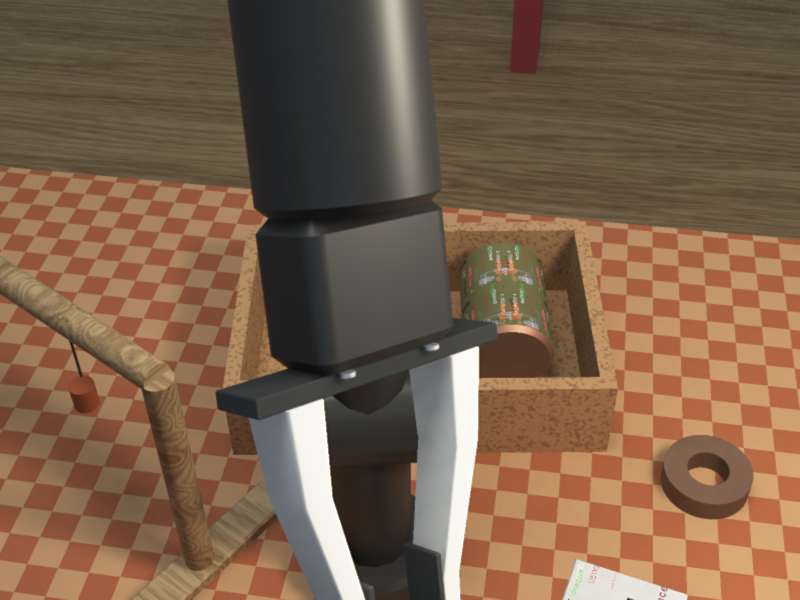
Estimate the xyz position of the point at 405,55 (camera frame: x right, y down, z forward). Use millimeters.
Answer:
(2, -67, 307)

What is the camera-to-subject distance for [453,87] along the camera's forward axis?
2.66 metres

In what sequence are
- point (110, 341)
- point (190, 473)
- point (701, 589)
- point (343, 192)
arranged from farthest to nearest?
1. point (701, 589)
2. point (190, 473)
3. point (110, 341)
4. point (343, 192)

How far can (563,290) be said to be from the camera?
1.03 metres

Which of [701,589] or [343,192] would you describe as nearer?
[343,192]

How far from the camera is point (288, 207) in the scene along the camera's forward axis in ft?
1.02

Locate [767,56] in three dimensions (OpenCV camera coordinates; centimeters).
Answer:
(90.0, -59.6, 274.7)

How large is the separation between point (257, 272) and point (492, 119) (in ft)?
5.50

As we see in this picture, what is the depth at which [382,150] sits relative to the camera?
1.000 feet

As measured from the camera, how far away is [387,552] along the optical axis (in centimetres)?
77.5

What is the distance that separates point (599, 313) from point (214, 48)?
2099mm

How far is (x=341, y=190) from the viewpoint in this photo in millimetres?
304

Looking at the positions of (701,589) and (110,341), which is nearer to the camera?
(110,341)

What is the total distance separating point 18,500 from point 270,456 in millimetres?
617

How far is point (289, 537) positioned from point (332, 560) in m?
0.02

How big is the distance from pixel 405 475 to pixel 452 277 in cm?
32.2

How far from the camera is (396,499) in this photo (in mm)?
742

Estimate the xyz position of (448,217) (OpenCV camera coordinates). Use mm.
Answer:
(48, -82, 1120)

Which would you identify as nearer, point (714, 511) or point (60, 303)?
point (60, 303)

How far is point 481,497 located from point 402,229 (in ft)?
1.87

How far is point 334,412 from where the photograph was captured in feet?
2.21

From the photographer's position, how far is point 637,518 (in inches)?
33.56

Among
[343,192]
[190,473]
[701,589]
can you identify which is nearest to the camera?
[343,192]
